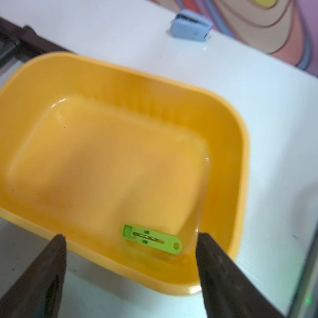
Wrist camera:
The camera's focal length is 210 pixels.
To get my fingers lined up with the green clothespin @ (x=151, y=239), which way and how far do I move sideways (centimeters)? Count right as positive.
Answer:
2
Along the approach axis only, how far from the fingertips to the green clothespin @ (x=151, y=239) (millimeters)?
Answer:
59
